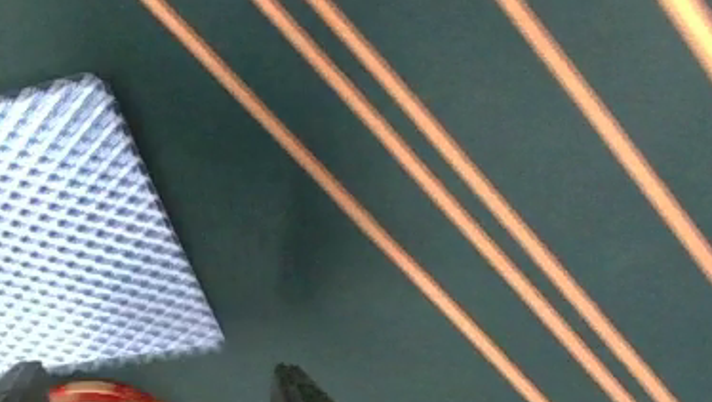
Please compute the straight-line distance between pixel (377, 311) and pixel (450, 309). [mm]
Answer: 13 mm.
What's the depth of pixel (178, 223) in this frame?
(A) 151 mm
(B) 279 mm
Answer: A
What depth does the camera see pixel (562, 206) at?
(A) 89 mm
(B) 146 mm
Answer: B
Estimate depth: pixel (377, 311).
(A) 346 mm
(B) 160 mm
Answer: B
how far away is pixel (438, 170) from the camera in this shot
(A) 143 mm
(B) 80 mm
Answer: A
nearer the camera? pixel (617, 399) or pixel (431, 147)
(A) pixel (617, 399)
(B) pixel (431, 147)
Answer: B
